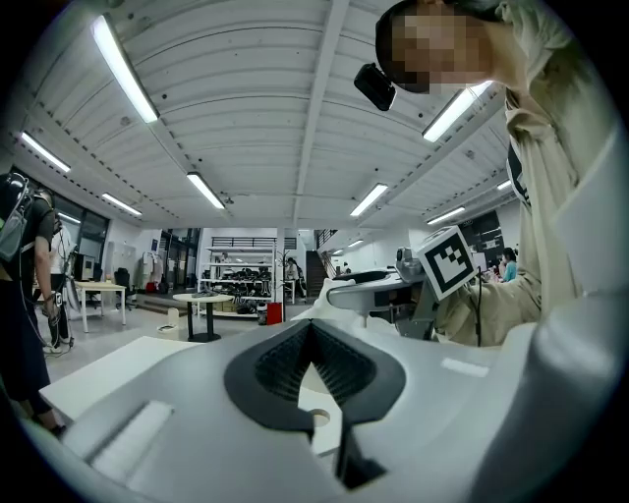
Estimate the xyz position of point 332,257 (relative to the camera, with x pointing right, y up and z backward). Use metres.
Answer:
(0.738, -0.304, -5.400)

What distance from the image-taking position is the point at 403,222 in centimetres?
421.0

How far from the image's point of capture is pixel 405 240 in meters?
4.169

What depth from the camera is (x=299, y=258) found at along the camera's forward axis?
495.9cm

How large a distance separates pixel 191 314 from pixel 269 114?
10.187 feet

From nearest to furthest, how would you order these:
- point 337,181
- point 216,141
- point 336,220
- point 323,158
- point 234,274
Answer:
point 216,141 < point 323,158 < point 337,181 < point 234,274 < point 336,220

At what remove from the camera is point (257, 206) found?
3653 mm

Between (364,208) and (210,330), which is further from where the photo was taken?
(364,208)

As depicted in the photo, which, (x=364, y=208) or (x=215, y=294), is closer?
(x=215, y=294)

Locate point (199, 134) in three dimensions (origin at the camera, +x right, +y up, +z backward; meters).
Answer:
(-1.513, 1.545, -1.378)

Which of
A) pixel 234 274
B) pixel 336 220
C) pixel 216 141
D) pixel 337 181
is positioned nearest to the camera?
pixel 216 141

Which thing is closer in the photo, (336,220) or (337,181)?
(337,181)

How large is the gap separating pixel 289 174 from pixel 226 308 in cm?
349.6

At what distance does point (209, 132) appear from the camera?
140.1 cm

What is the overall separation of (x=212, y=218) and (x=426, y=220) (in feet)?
22.619

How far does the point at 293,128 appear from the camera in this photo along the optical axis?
1.578 metres

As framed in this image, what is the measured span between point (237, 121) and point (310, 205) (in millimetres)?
2557

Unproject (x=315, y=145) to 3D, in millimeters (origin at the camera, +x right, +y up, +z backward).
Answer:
(49, 1509, -1894)

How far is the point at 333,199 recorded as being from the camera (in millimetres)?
3422

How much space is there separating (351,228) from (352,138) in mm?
3165

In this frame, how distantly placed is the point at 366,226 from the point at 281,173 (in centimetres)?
339.1

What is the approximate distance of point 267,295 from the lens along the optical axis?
11.533 feet

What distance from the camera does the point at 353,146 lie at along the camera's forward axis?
1.902m
